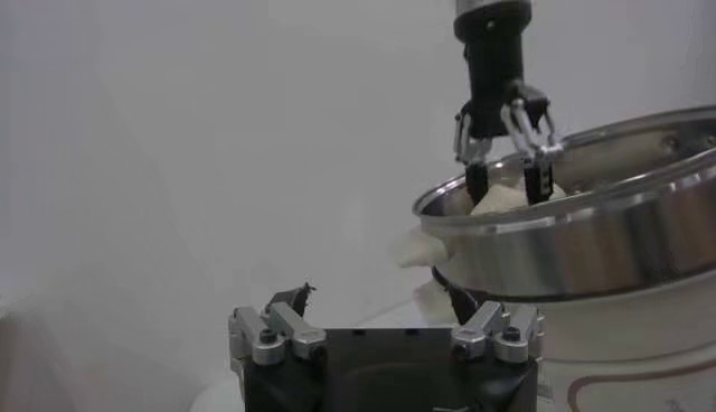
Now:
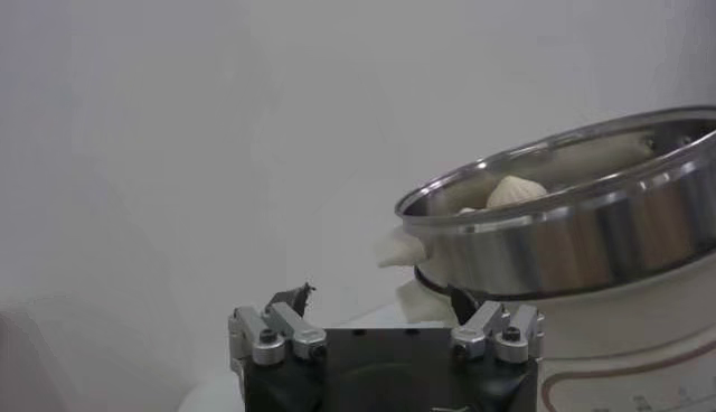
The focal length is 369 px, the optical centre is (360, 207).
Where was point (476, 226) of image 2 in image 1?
[497, 227]
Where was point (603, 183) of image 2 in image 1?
[630, 183]
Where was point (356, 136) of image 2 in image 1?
[369, 136]
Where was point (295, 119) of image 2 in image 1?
[308, 119]
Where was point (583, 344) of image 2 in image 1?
[608, 347]
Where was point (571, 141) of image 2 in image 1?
[589, 141]
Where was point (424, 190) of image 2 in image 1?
[440, 190]
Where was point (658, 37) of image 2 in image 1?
[675, 35]
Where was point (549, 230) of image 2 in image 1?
[574, 230]
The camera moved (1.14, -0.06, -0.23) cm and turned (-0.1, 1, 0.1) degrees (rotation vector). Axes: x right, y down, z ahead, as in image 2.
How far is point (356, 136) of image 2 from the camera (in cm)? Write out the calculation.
Same point in image 1: (369, 136)
Lens distortion: small
Corrected for the turn = (369, 136) rotated by (0.1, -1, -0.1) degrees = (362, 135)
Disparity in x = 362 - 356 = 6 px, too small to triangulate
Depth ≈ 66.1 cm
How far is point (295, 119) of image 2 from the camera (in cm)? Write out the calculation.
Same point in image 1: (308, 119)
Lens distortion: small
Corrected for the turn = (308, 119) rotated by (0.1, -1, -0.1) degrees = (301, 118)
Disparity in x = 301 - 295 = 6 px, too small to triangulate
Depth ≈ 63.5 cm
